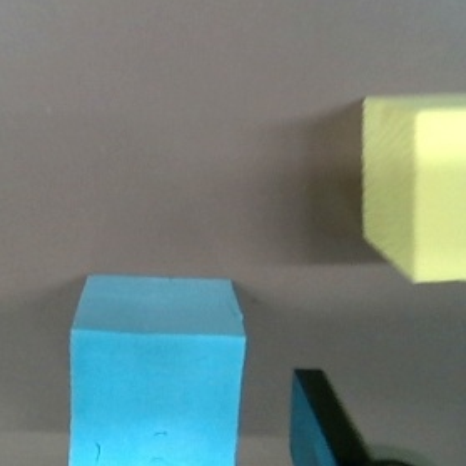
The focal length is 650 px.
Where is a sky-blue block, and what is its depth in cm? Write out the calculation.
Pixel: (156, 344)
Endpoints: (70, 379), (239, 385)
Apparent span = √((239 - 70)² + (385 - 379)²) = 169 px
Actual span ≈ 5.8 cm
Distance = focal length · actual span / apparent span = 650 · 5.8 / 169 = 22.3 cm
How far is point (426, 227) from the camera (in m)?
0.21
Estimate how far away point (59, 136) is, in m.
0.27
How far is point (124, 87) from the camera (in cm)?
26.5
